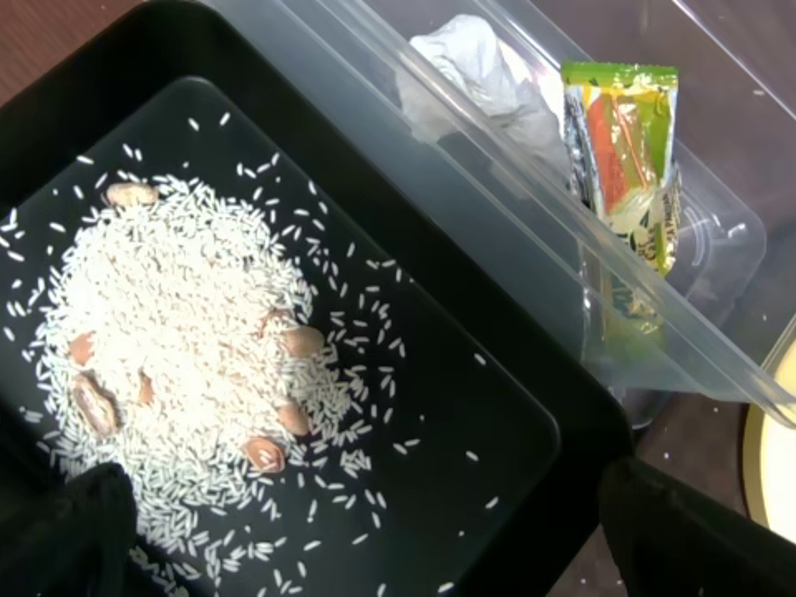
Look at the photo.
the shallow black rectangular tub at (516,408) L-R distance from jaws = 7.1 cm to the right
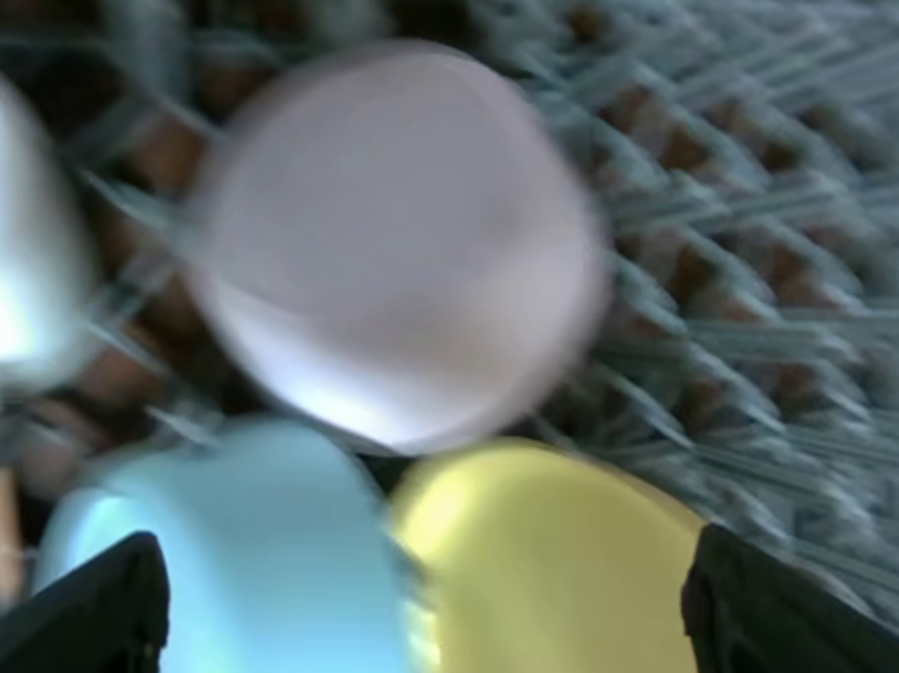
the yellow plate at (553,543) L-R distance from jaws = 4.0 cm to the right
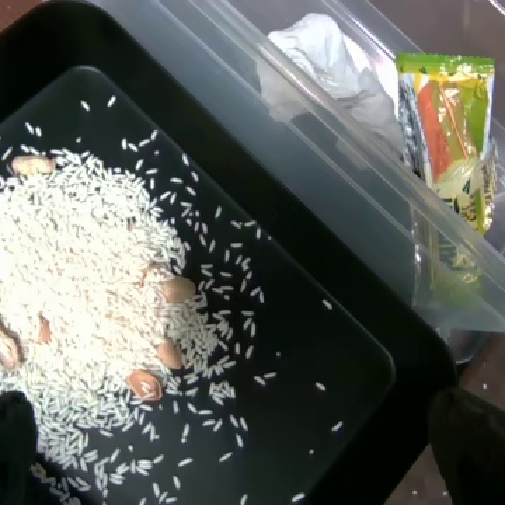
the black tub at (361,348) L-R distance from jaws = 7.2 cm to the right
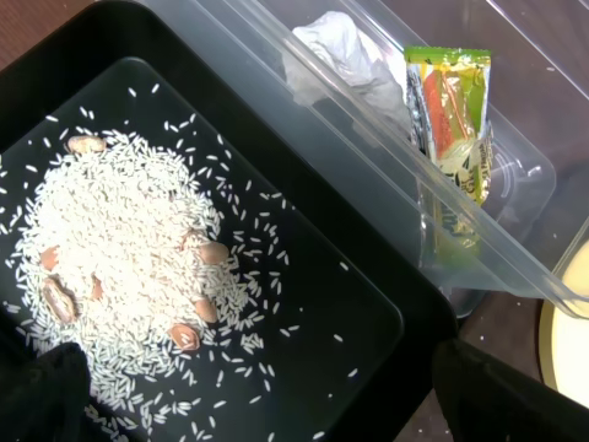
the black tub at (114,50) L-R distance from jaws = 8.6 cm to the left
